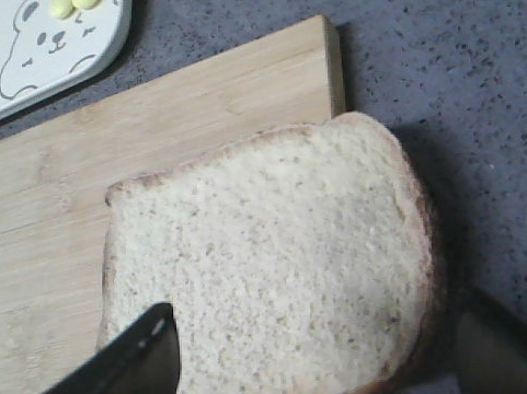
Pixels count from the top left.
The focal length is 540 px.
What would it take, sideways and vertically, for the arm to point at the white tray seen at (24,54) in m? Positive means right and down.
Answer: (-0.205, -0.026)
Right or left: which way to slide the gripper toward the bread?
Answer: left
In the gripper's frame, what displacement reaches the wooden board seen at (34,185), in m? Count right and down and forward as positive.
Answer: (-0.155, 0.032, 0.181)
